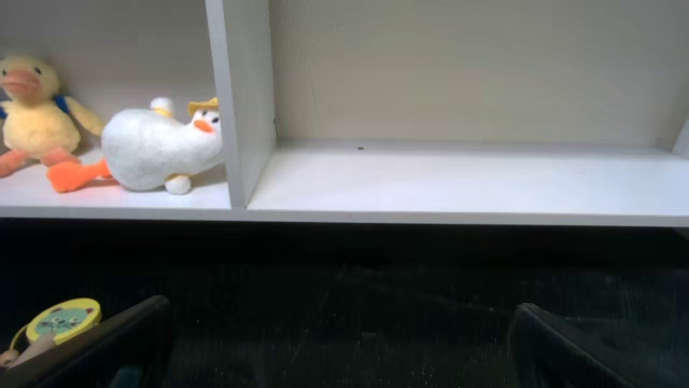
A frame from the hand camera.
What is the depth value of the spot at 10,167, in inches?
~14.8 in
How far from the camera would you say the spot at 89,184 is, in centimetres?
~36.2 cm
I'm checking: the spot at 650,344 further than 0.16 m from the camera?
yes
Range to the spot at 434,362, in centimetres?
~28.0 cm
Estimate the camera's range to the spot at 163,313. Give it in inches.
~3.7 in
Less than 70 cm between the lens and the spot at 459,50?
yes
